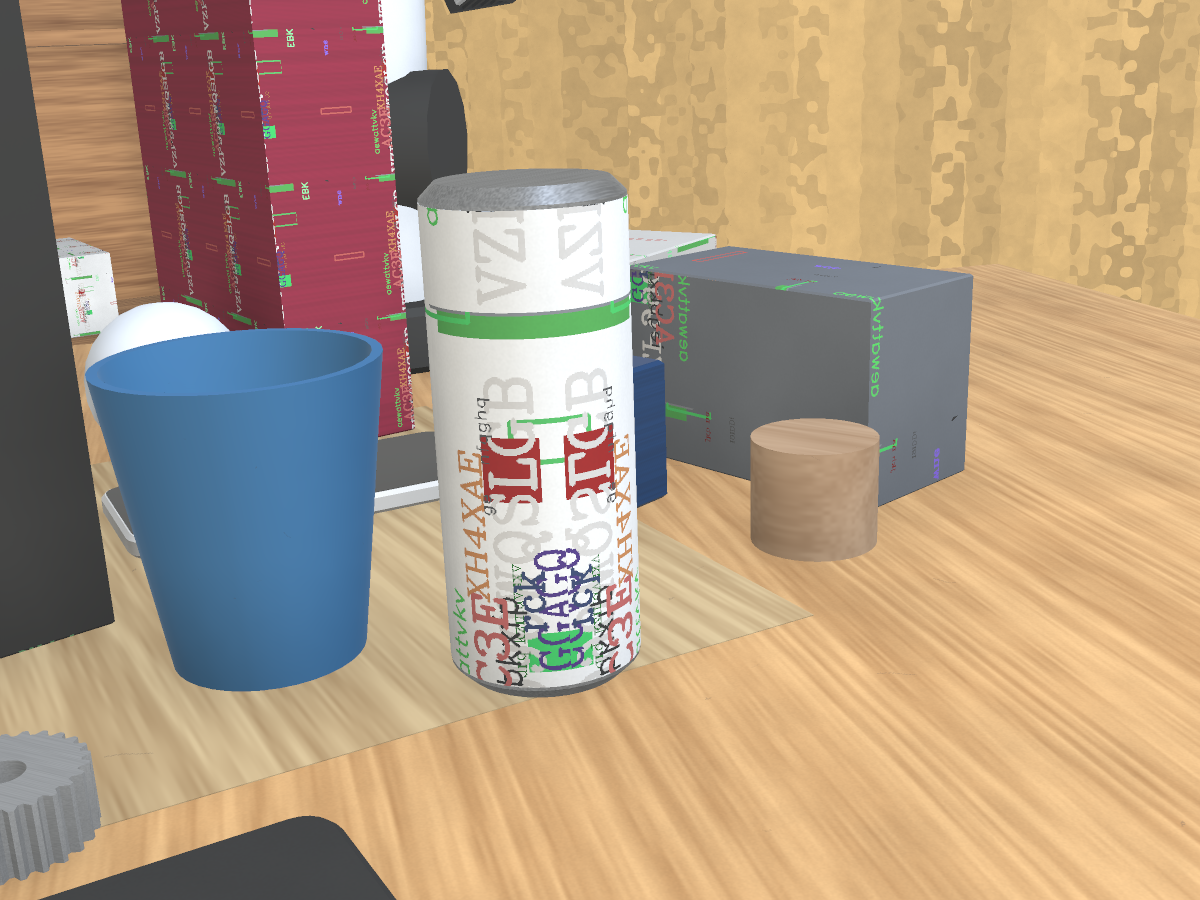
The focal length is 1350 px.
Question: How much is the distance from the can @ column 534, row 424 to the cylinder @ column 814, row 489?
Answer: Roughly 0.136 m in a straight line.

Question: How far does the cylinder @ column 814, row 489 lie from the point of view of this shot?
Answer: It's roughly 0.436 m from the lens.

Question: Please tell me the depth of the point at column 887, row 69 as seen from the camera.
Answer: That's 3.179 m.

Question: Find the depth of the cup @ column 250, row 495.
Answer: Depth: 0.345 m.

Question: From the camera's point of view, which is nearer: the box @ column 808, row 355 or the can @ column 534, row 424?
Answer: The can, by the look of it.

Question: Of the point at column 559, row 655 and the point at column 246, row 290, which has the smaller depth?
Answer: The point at column 559, row 655 is nearer the lens.

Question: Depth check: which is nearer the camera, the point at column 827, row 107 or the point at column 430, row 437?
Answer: The nearer one is the point at column 430, row 437.

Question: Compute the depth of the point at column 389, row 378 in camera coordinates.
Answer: Estimated at 0.596 m.

